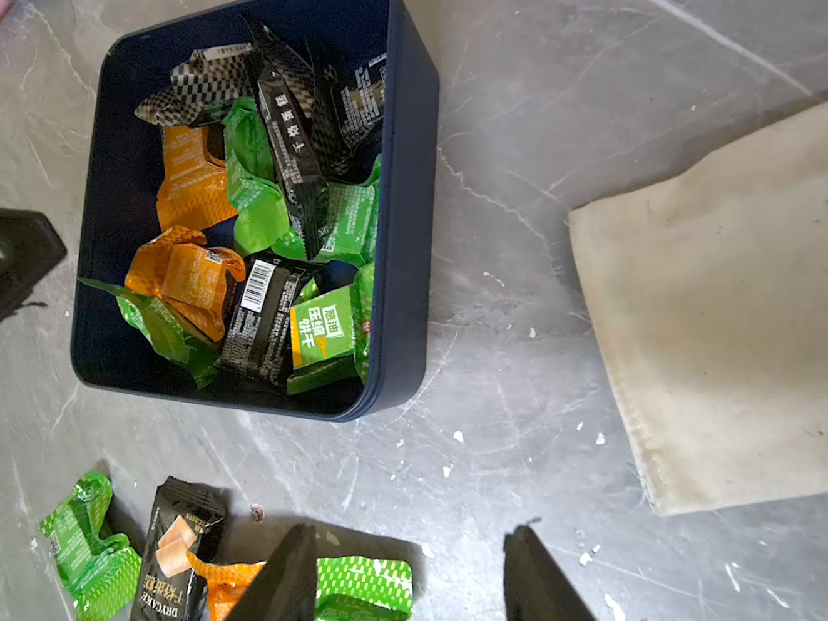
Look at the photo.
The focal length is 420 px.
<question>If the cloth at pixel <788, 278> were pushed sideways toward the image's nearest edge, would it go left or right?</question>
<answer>Right.</answer>
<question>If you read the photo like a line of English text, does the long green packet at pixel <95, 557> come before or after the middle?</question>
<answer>Before.</answer>
